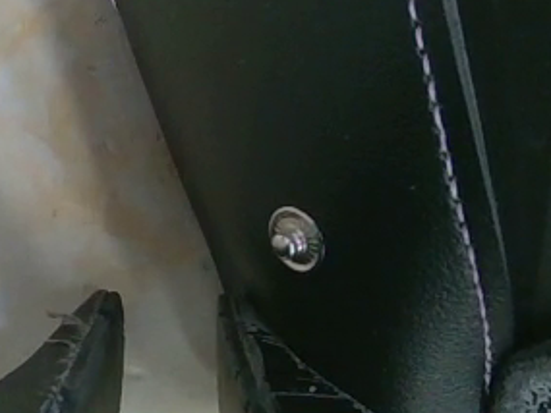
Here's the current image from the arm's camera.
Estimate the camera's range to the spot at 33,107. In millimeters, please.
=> ~146 millimeters
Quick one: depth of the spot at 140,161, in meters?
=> ~0.159 meters
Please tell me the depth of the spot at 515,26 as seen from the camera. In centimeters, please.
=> ~10.1 centimeters
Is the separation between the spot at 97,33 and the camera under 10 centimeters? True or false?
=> false
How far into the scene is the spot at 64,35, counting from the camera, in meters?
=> ~0.151 meters
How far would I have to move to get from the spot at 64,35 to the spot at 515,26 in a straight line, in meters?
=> ~0.084 meters
